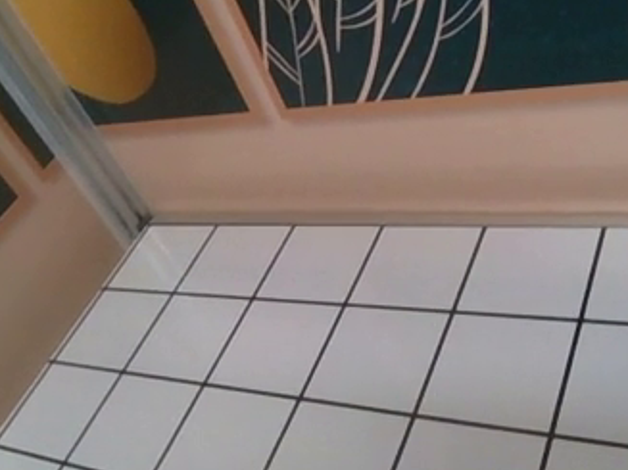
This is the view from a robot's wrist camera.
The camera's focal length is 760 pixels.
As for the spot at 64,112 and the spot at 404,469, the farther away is the spot at 64,112.
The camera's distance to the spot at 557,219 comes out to 25.3 inches.
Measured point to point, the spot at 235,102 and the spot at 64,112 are 8.6 inches apart.
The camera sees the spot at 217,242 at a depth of 31.7 inches.
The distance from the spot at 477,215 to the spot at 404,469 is 10.2 inches.
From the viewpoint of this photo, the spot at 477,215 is 26.9 inches away.
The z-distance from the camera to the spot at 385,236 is 27.9 inches.
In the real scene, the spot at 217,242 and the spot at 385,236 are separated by 7.6 inches, point to point.
